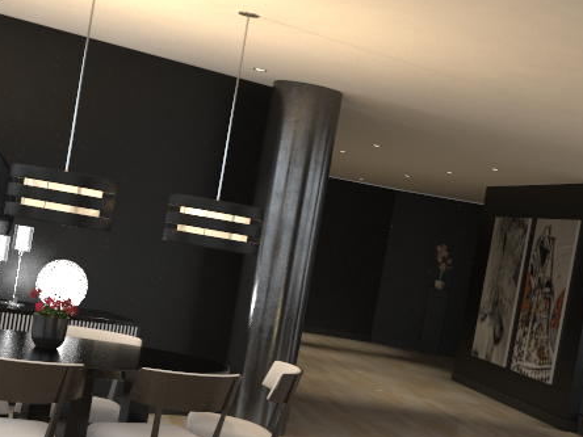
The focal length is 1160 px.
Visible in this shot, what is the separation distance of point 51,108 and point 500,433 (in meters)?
5.49

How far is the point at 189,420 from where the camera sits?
660 cm

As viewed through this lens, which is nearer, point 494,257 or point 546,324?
point 546,324

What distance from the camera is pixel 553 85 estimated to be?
707cm

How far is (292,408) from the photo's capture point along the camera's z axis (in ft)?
34.9

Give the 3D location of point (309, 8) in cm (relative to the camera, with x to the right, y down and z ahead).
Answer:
(10, -109, 613)

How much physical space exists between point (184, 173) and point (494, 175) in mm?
5871

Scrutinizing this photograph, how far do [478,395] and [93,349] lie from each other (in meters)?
8.97

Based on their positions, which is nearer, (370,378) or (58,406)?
(58,406)

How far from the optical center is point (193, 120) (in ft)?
30.1

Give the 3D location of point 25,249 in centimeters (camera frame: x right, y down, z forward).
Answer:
(-185, 23, 824)

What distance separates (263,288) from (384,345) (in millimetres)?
11419

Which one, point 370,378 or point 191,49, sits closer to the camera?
point 191,49

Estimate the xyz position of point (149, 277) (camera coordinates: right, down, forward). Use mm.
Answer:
(-1097, 463, 9055)

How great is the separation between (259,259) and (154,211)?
2.90 feet

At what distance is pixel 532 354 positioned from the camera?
13.4 meters

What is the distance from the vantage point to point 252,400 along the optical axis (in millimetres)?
8907

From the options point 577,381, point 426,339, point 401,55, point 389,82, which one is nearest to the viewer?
point 401,55

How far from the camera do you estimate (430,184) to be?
1762cm

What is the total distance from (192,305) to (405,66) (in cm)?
295

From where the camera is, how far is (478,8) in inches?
213

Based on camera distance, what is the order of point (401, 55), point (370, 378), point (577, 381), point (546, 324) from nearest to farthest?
1. point (401, 55)
2. point (577, 381)
3. point (546, 324)
4. point (370, 378)

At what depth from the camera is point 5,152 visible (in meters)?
8.39
